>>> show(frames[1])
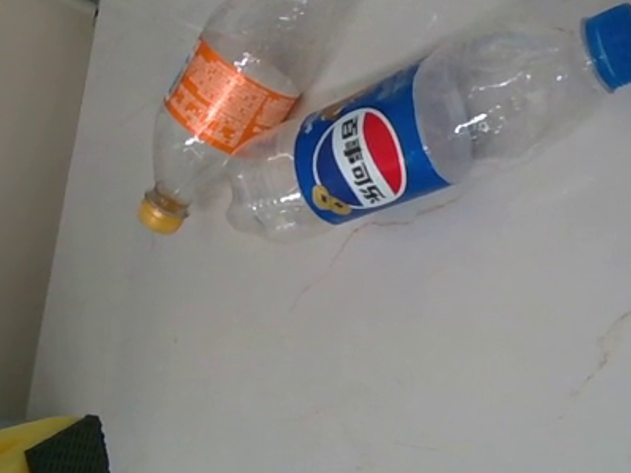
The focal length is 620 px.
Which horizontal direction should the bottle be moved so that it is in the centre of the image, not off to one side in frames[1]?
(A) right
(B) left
(B)
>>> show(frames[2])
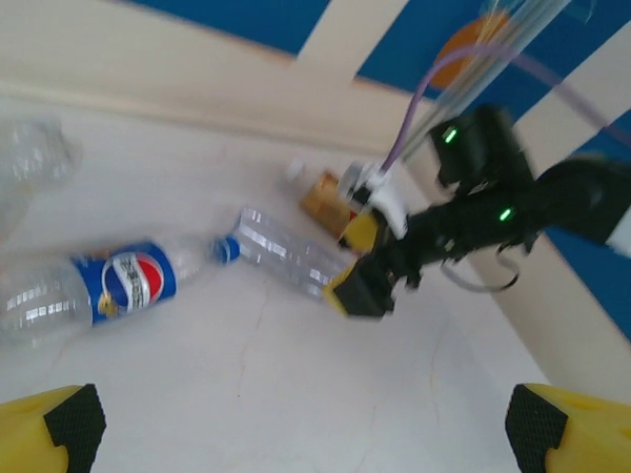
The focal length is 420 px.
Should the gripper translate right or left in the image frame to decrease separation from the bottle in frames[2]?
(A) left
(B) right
(A)
